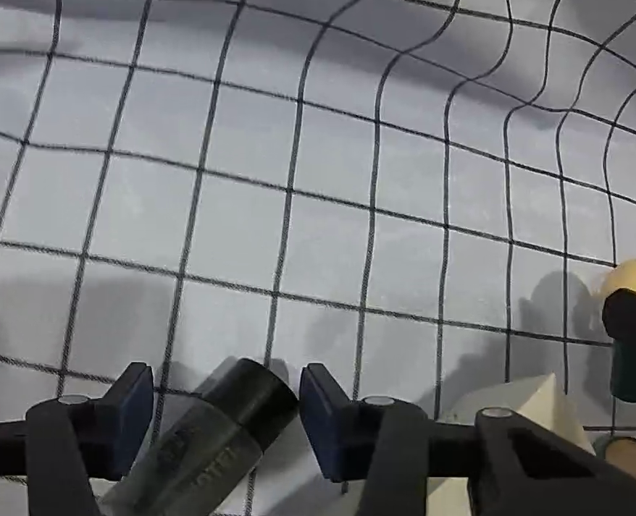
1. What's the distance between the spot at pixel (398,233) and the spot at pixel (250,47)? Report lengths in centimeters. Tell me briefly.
Close to 9.9 cm.
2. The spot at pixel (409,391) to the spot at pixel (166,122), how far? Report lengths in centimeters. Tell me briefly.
14.3 cm or so.
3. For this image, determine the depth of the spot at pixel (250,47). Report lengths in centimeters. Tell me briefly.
The spot at pixel (250,47) sits about 21.0 cm away.
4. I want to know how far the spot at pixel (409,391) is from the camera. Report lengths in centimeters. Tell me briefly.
About 21.0 cm from the camera.
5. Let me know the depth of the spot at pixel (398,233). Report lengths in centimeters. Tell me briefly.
The spot at pixel (398,233) sits about 22.6 cm away.
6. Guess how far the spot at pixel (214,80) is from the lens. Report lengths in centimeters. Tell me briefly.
That's 21.1 cm.
